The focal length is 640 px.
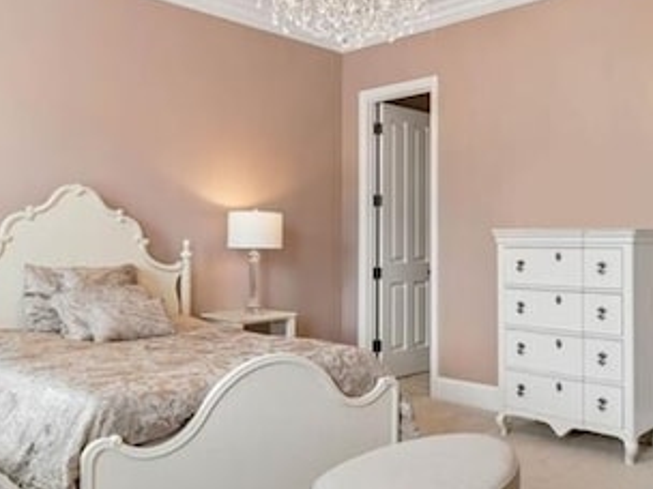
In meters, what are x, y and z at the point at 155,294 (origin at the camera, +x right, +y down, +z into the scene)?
(-1.02, 0.32, 4.14)

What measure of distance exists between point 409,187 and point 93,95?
8.22ft

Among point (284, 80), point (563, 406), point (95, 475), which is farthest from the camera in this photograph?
point (284, 80)

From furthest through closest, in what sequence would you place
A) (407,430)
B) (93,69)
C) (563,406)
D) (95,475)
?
1. (93,69)
2. (563,406)
3. (407,430)
4. (95,475)

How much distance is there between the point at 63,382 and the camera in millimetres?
2293

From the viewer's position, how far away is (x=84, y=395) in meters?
2.14

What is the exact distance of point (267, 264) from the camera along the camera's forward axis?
4.87 meters

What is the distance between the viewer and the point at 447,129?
14.9ft

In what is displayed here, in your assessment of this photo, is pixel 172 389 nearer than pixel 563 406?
Yes

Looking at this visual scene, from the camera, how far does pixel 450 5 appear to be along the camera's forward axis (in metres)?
4.42

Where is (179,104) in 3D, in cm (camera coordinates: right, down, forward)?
(-93, -92, 441)

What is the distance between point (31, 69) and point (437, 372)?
125 inches

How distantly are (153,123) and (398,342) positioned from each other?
253 centimetres

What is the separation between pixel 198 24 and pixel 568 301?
301cm

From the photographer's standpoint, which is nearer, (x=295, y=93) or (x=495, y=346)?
(x=495, y=346)

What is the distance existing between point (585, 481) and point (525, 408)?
0.71 metres

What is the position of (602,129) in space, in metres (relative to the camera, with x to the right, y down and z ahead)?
(1.66, -0.69, 3.69)

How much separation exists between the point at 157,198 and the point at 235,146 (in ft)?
2.27

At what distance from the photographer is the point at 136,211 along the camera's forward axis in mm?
4222

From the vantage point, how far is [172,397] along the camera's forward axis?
2.25 meters

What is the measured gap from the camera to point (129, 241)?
13.4 feet

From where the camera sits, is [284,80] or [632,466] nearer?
[632,466]

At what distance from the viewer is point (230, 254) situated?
4651mm
